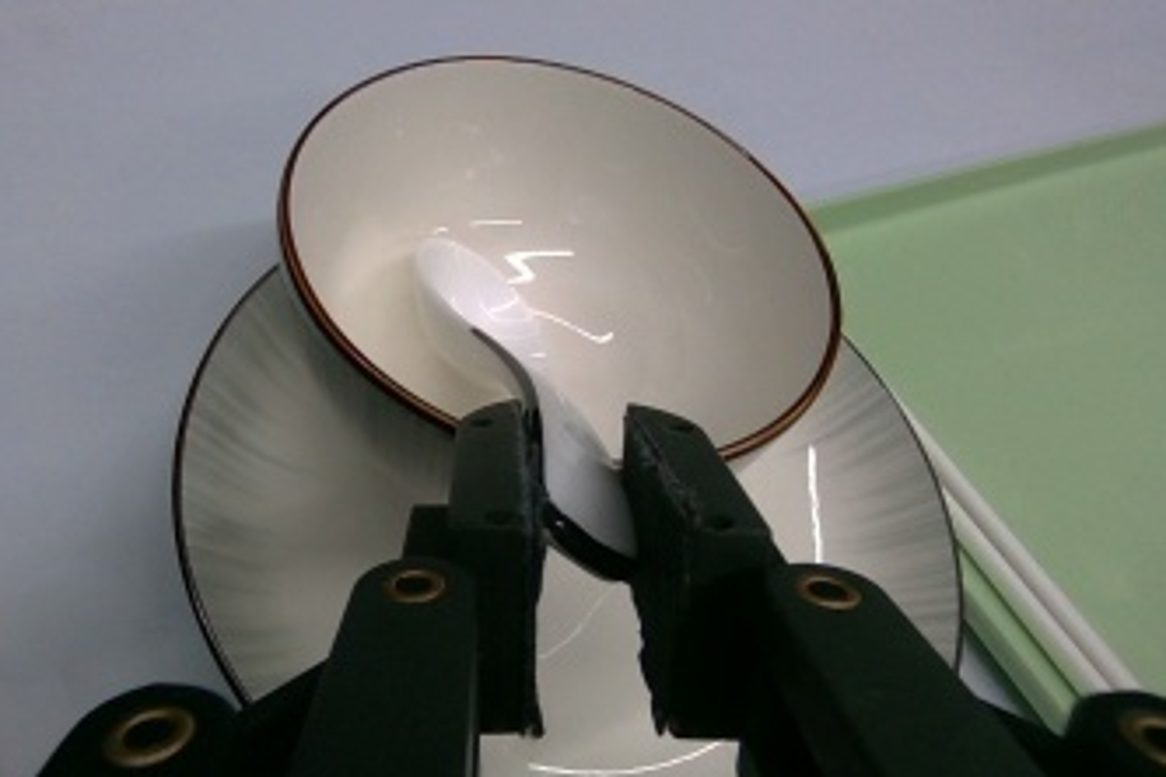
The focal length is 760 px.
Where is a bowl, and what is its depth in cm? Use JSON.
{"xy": [516, 155], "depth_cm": 19.0}
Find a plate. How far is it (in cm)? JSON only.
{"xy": [309, 467], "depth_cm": 18.1}
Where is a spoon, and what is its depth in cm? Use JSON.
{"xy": [474, 306], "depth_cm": 18.1}
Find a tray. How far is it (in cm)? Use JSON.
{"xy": [1045, 271], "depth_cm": 30.7}
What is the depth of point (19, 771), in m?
0.145
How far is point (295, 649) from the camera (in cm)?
15.4
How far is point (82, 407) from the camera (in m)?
0.190
